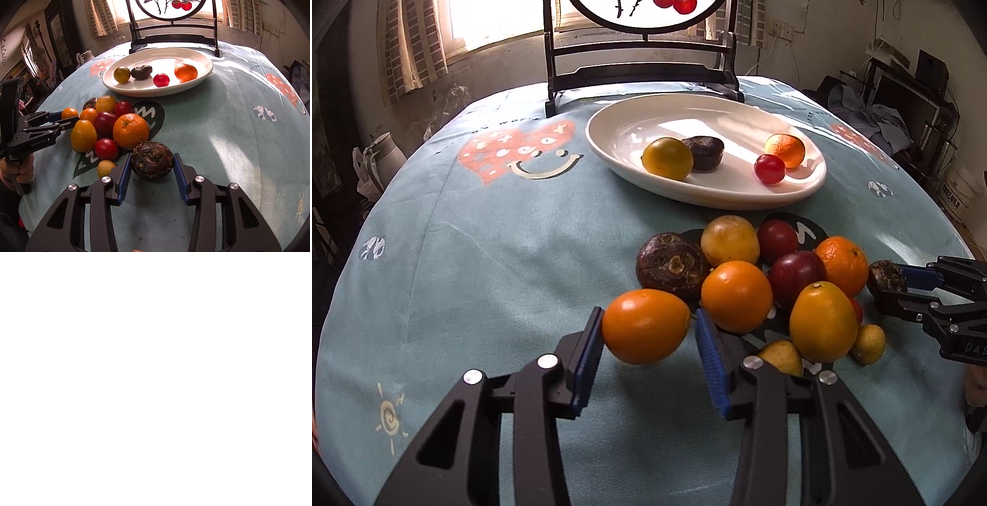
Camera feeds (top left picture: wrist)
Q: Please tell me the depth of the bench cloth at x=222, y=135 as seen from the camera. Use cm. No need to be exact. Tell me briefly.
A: The bench cloth at x=222, y=135 sits 13 centimetres from the camera.
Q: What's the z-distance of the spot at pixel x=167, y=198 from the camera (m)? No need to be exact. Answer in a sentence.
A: The estimated depth of the spot at pixel x=167, y=198 from the camera is 0.11 metres.
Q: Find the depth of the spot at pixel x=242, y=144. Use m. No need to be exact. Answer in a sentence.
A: Measured from the camera, the spot at pixel x=242, y=144 is 0.12 metres away.
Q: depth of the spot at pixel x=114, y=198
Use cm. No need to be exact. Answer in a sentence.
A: Seen from the camera, the spot at pixel x=114, y=198 lies at a depth of 6 centimetres.
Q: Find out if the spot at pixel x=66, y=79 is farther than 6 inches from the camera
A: Yep
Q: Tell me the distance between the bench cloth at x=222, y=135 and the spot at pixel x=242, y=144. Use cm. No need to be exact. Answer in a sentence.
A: A string stretched from the bench cloth at x=222, y=135 to the spot at pixel x=242, y=144 would measure 3 centimetres.
